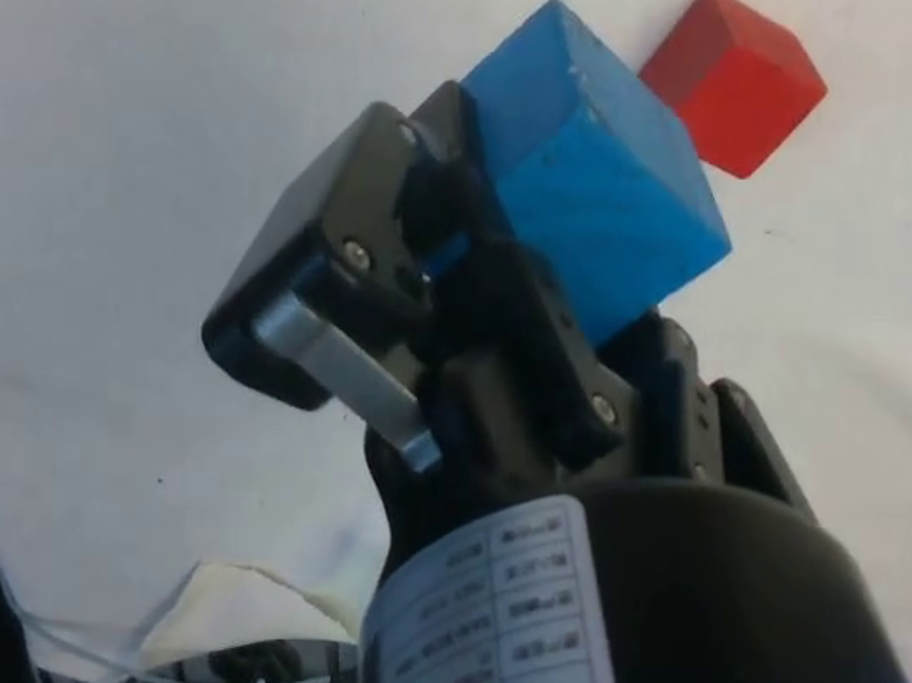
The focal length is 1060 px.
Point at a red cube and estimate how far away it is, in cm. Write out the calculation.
Location: (734, 77)
Endpoints: (673, 28), (791, 135)
Apparent size = √((791 − 673)² + (135 − 28)²) = 159 px
Physical size ≈ 6.7 cm
Depth = focal length × physical size / apparent size = 1060 × 6.7 / 159 = 44.7 cm
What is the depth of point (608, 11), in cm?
45.6
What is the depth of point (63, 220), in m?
0.535
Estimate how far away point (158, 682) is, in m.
0.813
